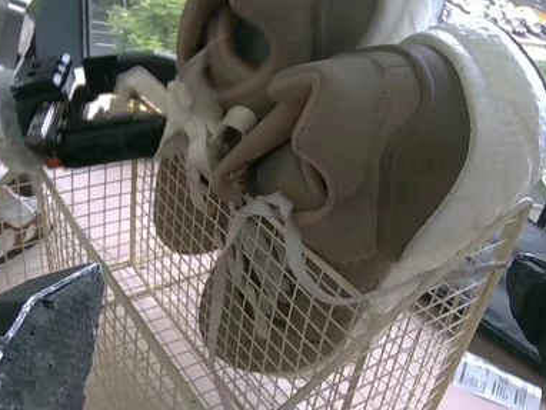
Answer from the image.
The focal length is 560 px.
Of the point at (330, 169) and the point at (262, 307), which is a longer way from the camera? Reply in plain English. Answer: The point at (262, 307) sits farther back.
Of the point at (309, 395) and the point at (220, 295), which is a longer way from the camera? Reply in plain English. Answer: The point at (220, 295) sits farther back.
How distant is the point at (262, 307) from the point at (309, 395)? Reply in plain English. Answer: Around 72 mm.
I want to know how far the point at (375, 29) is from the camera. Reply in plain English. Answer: 241 mm or so.
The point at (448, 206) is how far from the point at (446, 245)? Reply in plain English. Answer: I'd say 20 mm.
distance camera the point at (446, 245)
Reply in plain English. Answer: 233 mm, roughly.
